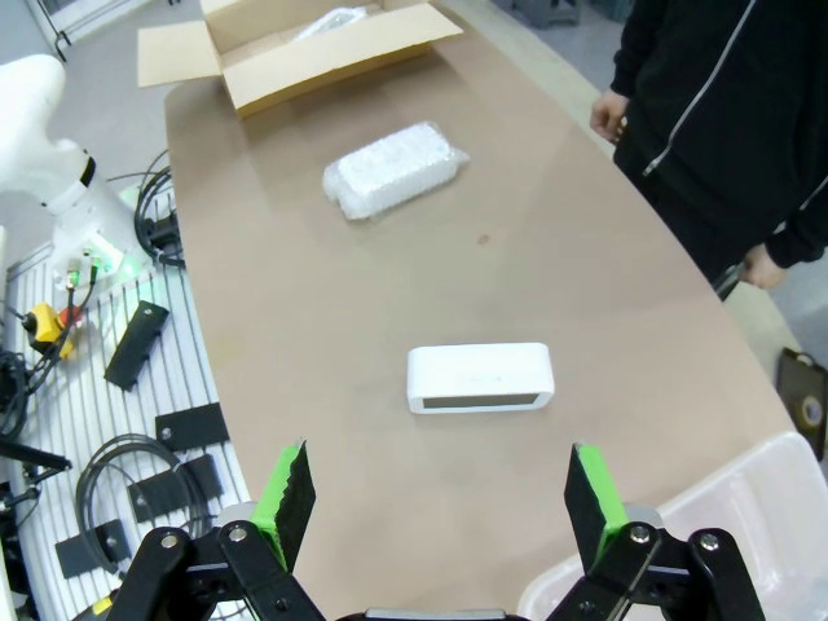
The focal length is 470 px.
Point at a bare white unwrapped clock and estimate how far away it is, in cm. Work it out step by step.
Location: (479, 375)
Opposite edges: (407, 381), (553, 375)
Size in pixels = √((553 − 407)² + (381 − 375)²) = 146 px
Actual size ≈ 13.3 cm
Depth = focal length × actual size / size in pixels = 470 × 13.3 / 146 = 42.8 cm
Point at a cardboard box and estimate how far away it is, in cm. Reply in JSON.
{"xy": [330, 58], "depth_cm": 57.3}
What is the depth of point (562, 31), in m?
2.20
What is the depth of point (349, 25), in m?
0.61
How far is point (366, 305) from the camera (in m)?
0.53
